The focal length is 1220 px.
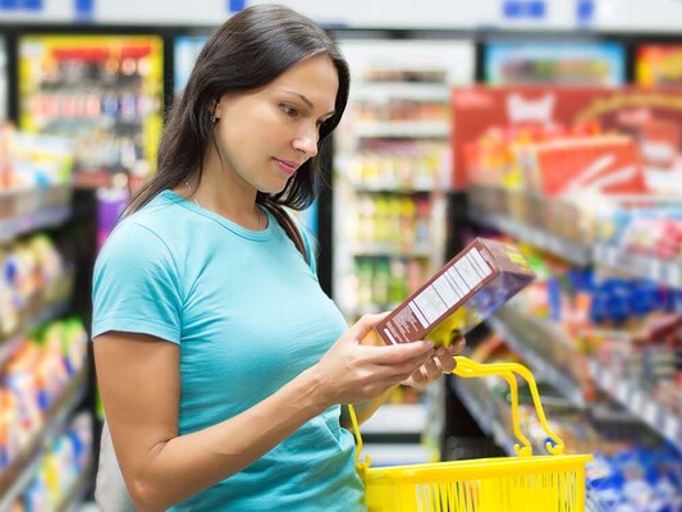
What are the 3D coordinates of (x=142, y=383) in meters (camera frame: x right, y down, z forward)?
(-0.21, 0.13, 1.30)

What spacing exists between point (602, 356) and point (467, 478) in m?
1.99

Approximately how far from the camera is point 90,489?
527 centimetres

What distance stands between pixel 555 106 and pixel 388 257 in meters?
2.70

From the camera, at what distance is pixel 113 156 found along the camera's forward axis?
22.4 ft

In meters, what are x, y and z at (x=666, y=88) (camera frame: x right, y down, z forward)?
(1.46, -0.75, 5.46)

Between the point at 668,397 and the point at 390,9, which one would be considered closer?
the point at 668,397

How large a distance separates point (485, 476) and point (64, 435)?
3895 mm

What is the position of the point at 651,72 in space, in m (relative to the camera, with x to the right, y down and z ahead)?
(1.73, -1.02, 6.76)

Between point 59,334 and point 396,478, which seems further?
point 59,334

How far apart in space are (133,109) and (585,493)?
18.9 feet

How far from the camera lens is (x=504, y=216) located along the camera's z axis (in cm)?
455

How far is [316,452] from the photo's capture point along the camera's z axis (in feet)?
4.78

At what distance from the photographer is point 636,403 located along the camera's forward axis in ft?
9.68

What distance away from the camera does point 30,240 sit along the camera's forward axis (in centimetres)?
495

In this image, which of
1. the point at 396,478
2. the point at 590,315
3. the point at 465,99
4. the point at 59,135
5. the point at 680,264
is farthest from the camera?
the point at 59,135

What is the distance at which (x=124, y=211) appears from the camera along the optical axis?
148cm

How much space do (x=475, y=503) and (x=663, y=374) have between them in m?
1.68

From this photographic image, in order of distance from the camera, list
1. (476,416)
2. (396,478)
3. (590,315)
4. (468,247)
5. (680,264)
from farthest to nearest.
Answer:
(476,416)
(590,315)
(680,264)
(396,478)
(468,247)

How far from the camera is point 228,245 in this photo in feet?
4.69

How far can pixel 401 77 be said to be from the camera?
7.94m

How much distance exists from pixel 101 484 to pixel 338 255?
6420mm

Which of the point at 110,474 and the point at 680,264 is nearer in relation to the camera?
the point at 110,474
